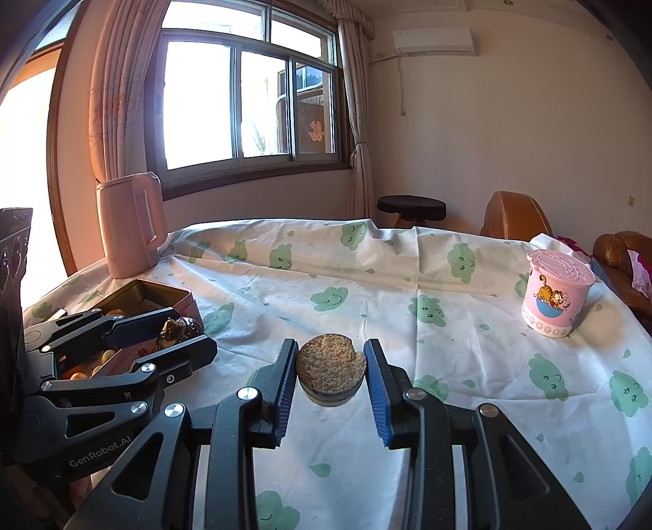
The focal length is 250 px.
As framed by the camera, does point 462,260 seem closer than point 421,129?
Yes

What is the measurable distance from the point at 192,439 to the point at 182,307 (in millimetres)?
208

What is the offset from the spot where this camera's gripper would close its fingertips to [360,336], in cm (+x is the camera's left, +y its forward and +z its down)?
(-3.1, 12.1, 2.0)

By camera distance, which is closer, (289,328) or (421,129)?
(289,328)

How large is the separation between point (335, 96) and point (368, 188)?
0.965 metres

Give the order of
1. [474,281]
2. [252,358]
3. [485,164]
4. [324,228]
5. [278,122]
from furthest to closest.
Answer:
1. [485,164]
2. [278,122]
3. [324,228]
4. [474,281]
5. [252,358]

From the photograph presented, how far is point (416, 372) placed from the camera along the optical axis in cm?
19.5

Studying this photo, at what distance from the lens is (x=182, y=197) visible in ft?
3.620

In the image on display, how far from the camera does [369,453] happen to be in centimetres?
13.7

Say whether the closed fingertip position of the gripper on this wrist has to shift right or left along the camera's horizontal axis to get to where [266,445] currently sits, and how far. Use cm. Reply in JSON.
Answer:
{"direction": "left", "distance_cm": 2.1}

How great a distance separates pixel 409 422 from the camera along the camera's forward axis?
6.8cm

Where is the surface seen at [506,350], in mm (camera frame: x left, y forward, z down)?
(-188, 208, 74)

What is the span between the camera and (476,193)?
1899mm

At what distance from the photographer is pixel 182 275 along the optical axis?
15.52 inches

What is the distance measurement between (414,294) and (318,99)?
2.260m

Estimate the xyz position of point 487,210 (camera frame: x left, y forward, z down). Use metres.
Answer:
(-1.166, 1.520, -0.514)

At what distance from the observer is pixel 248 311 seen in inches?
11.33

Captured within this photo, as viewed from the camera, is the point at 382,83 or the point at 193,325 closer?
the point at 193,325

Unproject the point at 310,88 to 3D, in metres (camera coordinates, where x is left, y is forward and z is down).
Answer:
(0.160, 1.704, -1.678)

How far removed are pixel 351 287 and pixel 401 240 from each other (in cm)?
11.0

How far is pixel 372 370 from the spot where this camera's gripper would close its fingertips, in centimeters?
3.4

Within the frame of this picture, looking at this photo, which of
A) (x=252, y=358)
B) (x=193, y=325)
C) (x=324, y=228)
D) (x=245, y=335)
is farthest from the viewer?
(x=324, y=228)

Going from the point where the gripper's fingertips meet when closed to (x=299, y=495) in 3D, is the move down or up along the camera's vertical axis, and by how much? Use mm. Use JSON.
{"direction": "down", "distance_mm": 96}

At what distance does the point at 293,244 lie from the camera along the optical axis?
410 millimetres

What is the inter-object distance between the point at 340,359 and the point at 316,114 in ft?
7.615

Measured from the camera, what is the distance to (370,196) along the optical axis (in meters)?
2.278

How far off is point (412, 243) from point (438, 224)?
2.137 m
